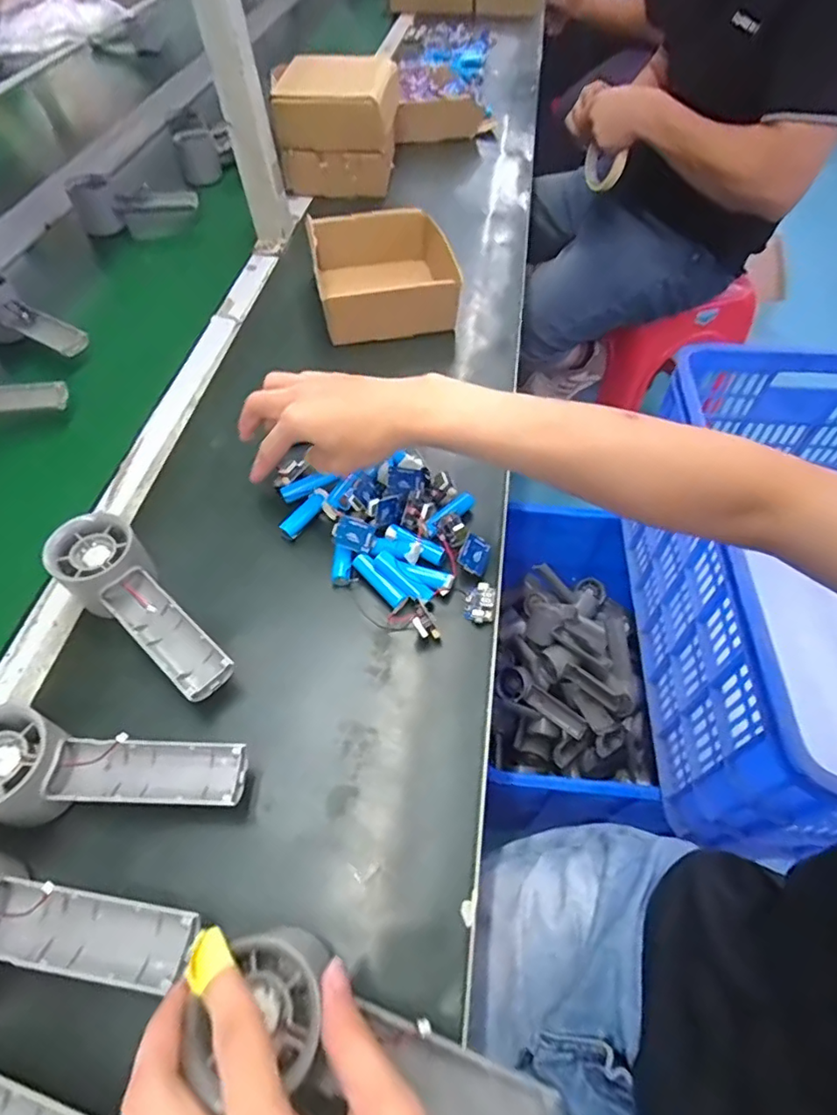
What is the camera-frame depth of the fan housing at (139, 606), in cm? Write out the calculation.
Opposite edges: (61, 525), (222, 686)
Actual span across the line of sight ≈ 16.0 cm
Span in the image = sqrt((222 - 61)^2 + (686 - 525)^2) = 228 px
Focal length ≈ 560 px
Depth = focal length * actual span / span in the image = 560 * 16.0 / 228 = 39.3 cm
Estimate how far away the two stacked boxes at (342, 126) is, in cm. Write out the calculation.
Opposite edges: (334, 54), (334, 199)
Actual span across the line of sight ≈ 19.8 cm
Span in the image = 199 - 54 = 145 px
Depth = focal length * actual span / span in the image = 560 * 19.8 / 145 = 76.5 cm
